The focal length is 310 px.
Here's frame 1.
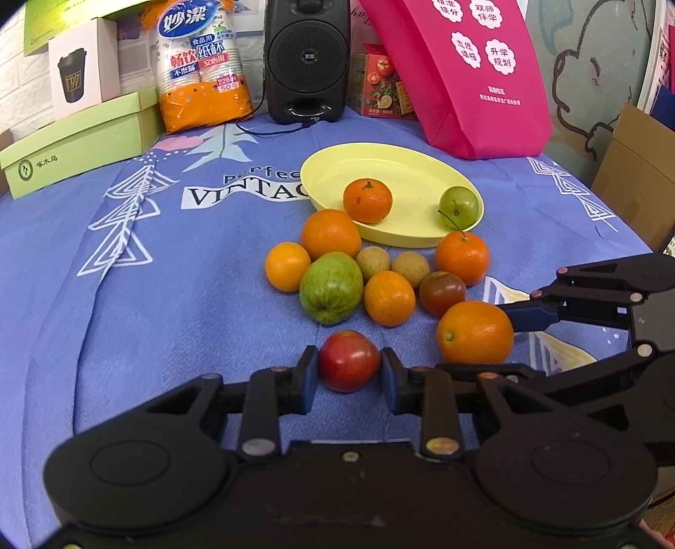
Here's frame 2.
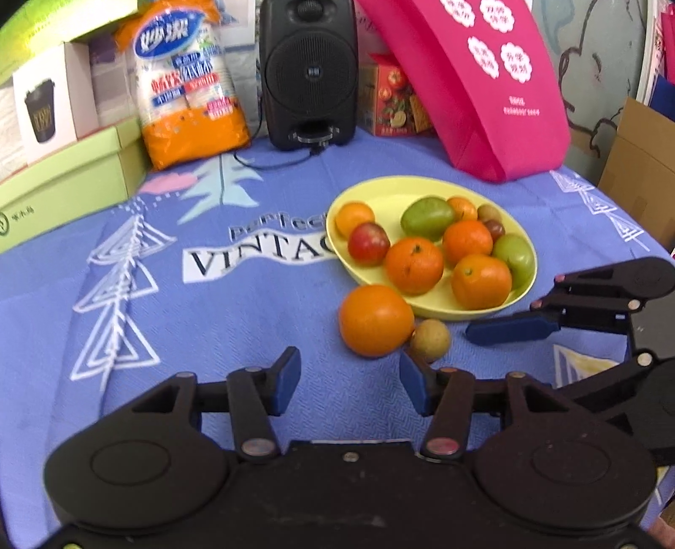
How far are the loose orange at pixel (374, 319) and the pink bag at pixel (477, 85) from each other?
37.3 centimeters
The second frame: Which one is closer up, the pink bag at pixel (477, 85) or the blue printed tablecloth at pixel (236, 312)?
The blue printed tablecloth
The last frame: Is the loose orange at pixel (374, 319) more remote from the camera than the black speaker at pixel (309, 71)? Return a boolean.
False
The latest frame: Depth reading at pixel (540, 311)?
16.7 centimeters
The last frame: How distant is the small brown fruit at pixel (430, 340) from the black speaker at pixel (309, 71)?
36.5 centimeters
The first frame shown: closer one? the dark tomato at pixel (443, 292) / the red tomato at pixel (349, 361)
The red tomato
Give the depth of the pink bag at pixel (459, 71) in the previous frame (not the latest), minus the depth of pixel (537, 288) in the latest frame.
15.1 centimeters
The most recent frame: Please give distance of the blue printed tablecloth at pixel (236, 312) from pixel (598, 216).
48.8 centimeters
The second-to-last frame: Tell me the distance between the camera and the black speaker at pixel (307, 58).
39.4 centimeters
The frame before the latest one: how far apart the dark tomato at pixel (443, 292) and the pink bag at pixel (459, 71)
40.6 centimeters
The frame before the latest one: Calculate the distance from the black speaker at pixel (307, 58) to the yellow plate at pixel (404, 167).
23.6 centimeters
